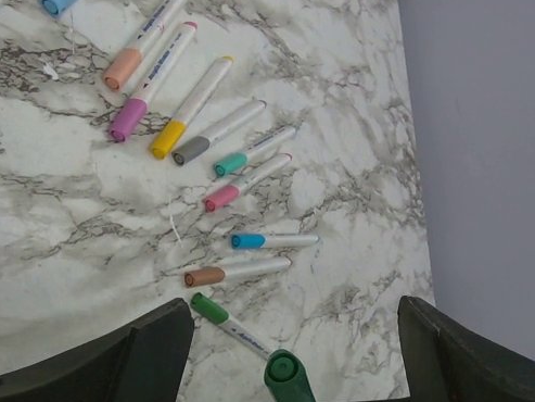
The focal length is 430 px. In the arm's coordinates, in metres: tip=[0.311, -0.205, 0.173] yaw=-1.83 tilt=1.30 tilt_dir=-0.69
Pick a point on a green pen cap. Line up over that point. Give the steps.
Green pen cap: pixel (287, 384)
Spot straight below the gripper: (59, 318)
Offset right in the picture ≈ -0.010 m, ignoring height (the point only appears right of the landing spot because of the viewpoint)
Offset up in the picture ≈ -0.024 m
Picture right, in the arm's axes = (cos(yaw), sin(yaw)) = (cos(-1.83), sin(-1.83)) = (-0.256, -0.967)
Picture up, in the arm's axes = (-sin(yaw), cos(yaw)) = (0.967, -0.256)
Move = offset right × picture right + offset up × picture up = -0.010 × (-0.256, -0.967) + (-0.024) × (0.967, -0.256) = (-0.021, 0.016) m
Target = tip + move = (0.311, -0.205) + (-0.021, 0.016) = (0.290, -0.189) m
Length of the move = √((-0.021)² + 0.016²) = 0.026 m
Lined up before the move (within 0.02 m)? 0.026 ≥ 0.02, so no
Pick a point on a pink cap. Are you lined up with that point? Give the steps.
Pink cap: pixel (132, 111)
Spot straight below the gripper: (59, 318)
Offset right in the picture ≈ 0.025 m
Offset up in the picture ≈ 0.134 m
Picture right, in the arm's axes = (cos(yaw), sin(yaw)) = (cos(-1.83), sin(-1.83)) = (-0.256, -0.967)
Picture up, in the arm's axes = (-sin(yaw), cos(yaw)) = (0.967, -0.256)
Move = offset right × picture right + offset up × picture up = 0.025 × (-0.256, -0.967) + 0.134 × (0.967, -0.256) = (0.123, -0.058) m
Target = tip + move = (0.311, -0.205) + (0.123, -0.058) = (0.434, -0.263) m
Length of the move = √(0.123² + (-0.058)²) = 0.136 m
Lined up (within 0.02 m)? 0.136 ≥ 0.02, so no
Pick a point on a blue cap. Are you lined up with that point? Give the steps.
Blue cap: pixel (241, 241)
Spot straight below the gripper: (59, 318)
Offset right in the picture ≈ 0.133 m
Offset up in the picture ≈ 0.067 m
Picture right, in the arm's axes = (cos(yaw), sin(yaw)) = (cos(-1.83), sin(-1.83)) = (-0.256, -0.967)
Picture up, in the arm's axes = (-sin(yaw), cos(yaw)) = (0.967, -0.256)
Move = offset right × picture right + offset up × picture up = 0.133 × (-0.256, -0.967) + 0.067 × (0.967, -0.256) = (0.031, -0.146) m
Target = tip + move = (0.311, -0.205) + (0.031, -0.146) = (0.342, -0.351) m
Length of the move = √(0.031² + (-0.146)²) = 0.149 m
Lined up (within 0.02 m)? 0.149 ≥ 0.02, so no
